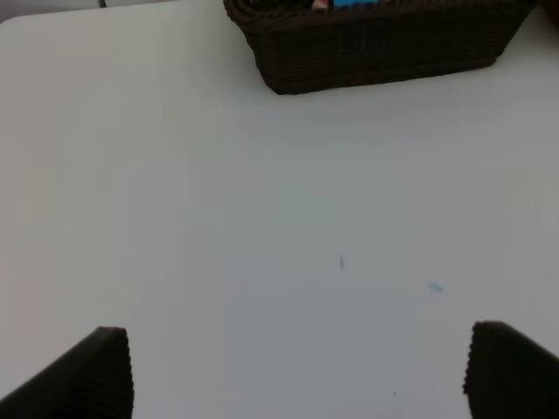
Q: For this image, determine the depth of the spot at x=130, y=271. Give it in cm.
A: 39.0
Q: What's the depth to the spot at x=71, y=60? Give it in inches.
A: 21.8
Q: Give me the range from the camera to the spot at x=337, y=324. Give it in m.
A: 0.353
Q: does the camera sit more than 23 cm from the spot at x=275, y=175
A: Yes
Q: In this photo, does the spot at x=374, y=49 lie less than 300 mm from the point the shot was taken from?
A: No
